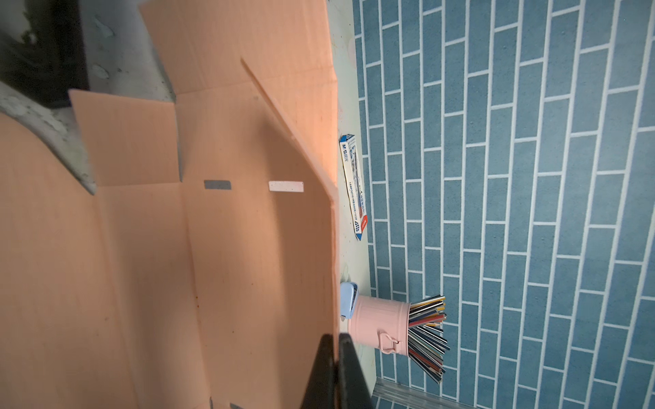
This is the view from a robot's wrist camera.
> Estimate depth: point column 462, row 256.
roughly 54.1cm
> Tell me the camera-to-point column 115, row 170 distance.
roughly 11.6cm
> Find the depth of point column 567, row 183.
roughly 43.6cm
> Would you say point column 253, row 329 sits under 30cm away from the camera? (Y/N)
Y
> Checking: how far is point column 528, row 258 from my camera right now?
roughly 48.7cm
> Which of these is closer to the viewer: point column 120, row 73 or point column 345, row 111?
point column 120, row 73
